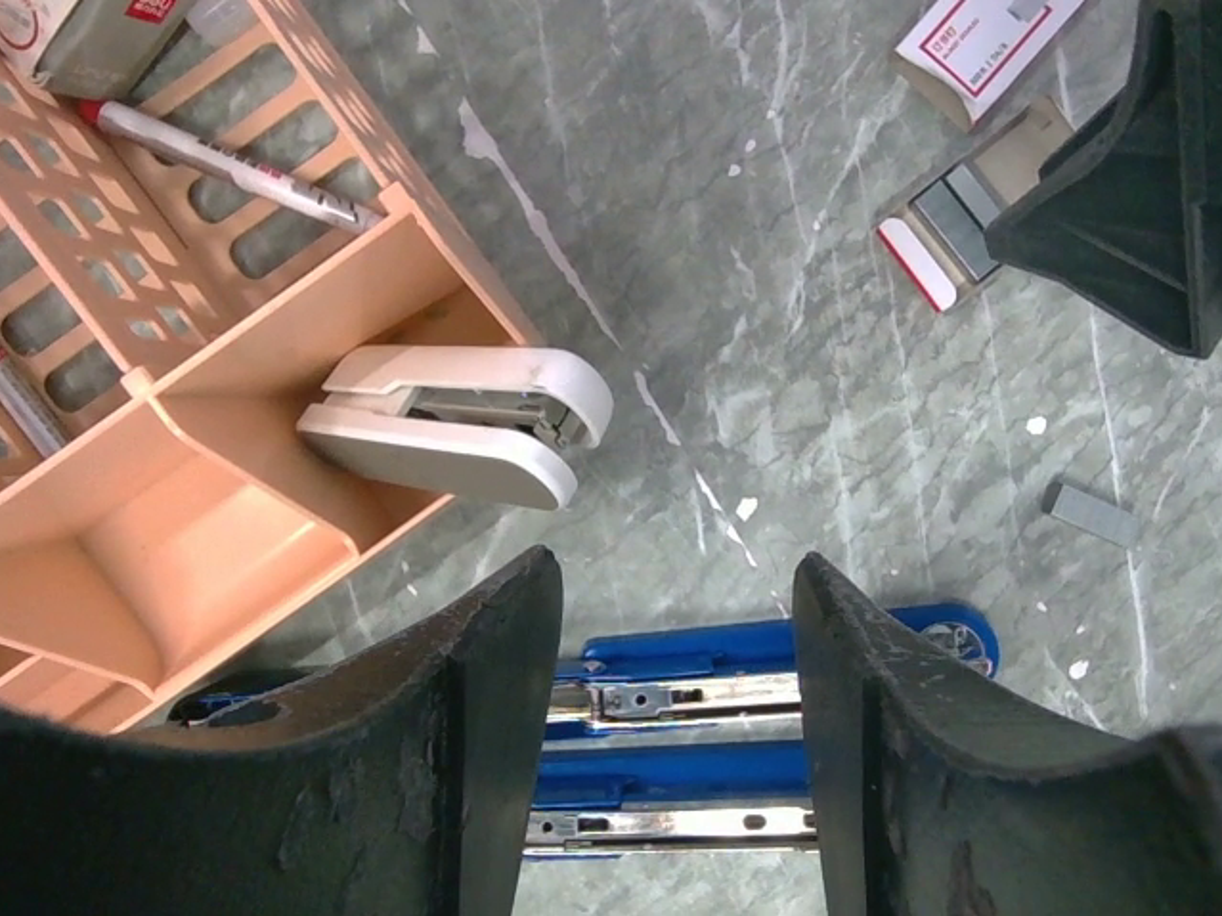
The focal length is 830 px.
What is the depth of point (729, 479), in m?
0.303
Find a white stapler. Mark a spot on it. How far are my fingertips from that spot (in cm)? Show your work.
Where the fingertips would meet: pixel (675, 561), depth ~ 14.9 cm
White stapler: pixel (444, 419), depth ~ 24.3 cm
Ahead = object depth - fingertip depth = 24.3 - 14.9 = 9.4 cm
Right of the fingertips ~ -7.2 cm
Down from the fingertips ~ -3.0 cm
Total distance = sqrt(ahead**2 + right**2 + down**2) = sqrt(9.4**2 + (-7.2)**2 + (-3.0)**2) = 12.2 cm
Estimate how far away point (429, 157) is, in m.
0.291
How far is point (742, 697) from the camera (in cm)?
28.2
